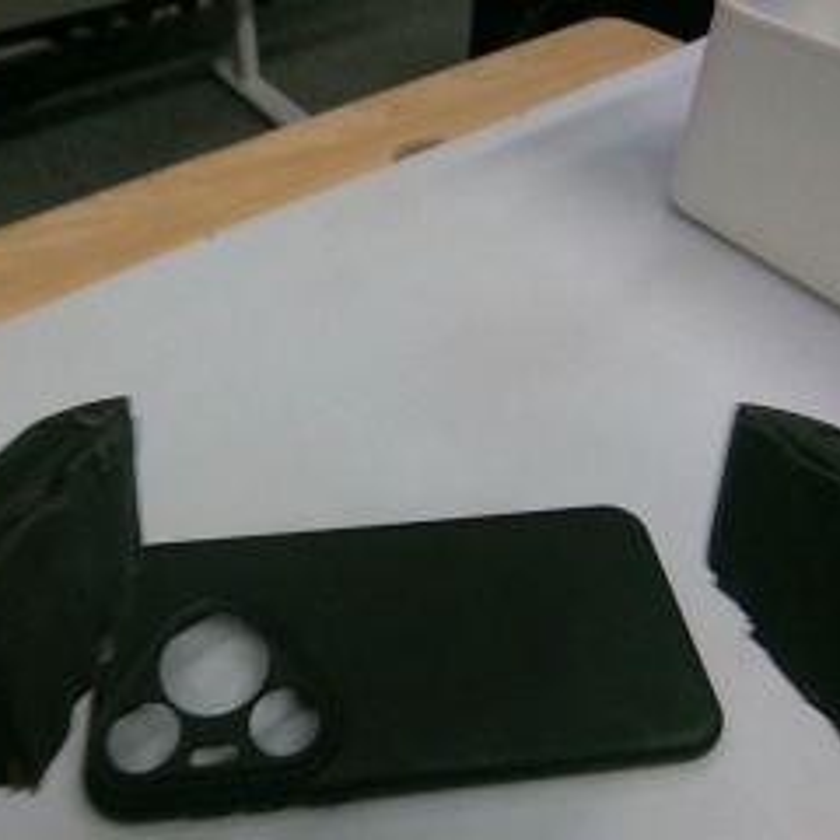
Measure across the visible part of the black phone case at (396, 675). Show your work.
True span ≈ 7.4 cm
Endpoints: (383, 525), (406, 790)
Apparent span = √((406 - 383)² + (790 - 525)²) = 266 px
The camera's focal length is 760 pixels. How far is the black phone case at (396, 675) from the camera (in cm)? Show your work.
Depth = focal length × true span / apparent span = 760 × 7.4 / 266 = 21.1 cm
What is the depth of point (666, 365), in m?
0.294
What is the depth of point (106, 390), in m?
0.285
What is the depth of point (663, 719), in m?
0.194
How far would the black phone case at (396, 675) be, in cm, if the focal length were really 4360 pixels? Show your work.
Depth = focal length × true span / apparent span = 4360 × 7.4 / 266 = 121.3 cm
